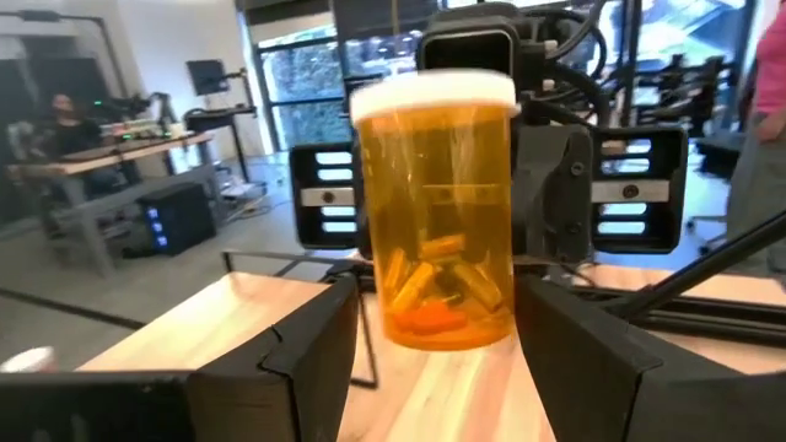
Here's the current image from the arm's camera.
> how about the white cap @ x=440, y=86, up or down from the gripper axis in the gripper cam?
Up.
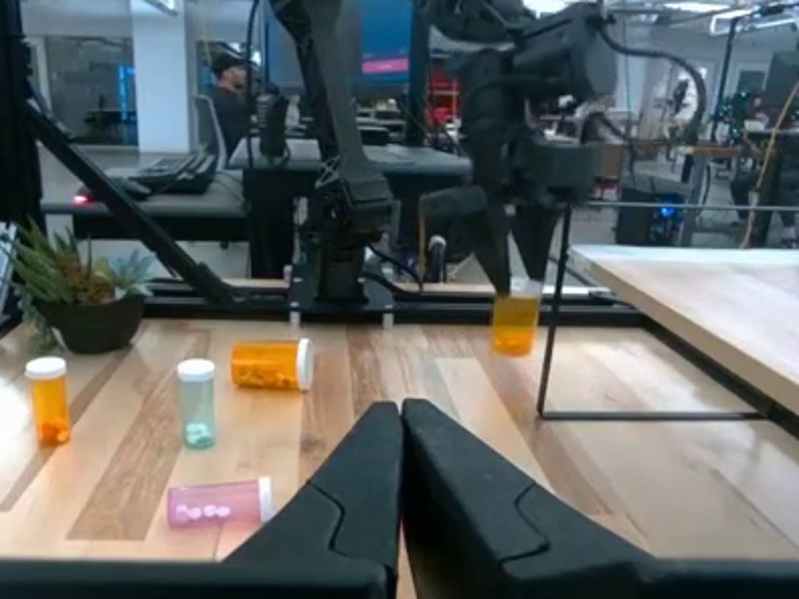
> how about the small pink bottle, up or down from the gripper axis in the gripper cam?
Down.
